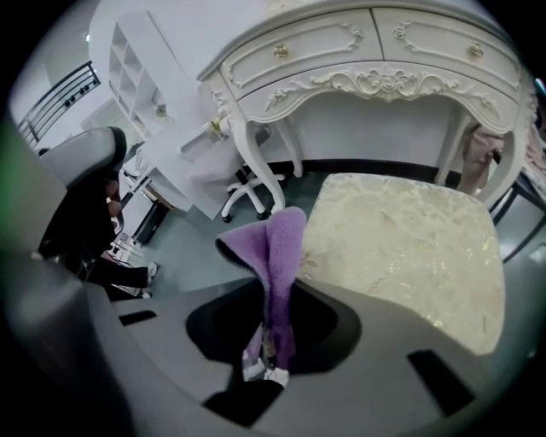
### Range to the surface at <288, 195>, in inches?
Approximately 34.7 inches

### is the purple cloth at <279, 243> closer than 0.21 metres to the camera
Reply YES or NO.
YES

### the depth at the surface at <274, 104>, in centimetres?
Approximately 27.2 centimetres

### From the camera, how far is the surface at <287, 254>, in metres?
Approximately 0.096 metres

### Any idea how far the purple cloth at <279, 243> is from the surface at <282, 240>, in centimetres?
Approximately 0.4 centimetres

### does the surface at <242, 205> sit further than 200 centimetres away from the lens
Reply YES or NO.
NO

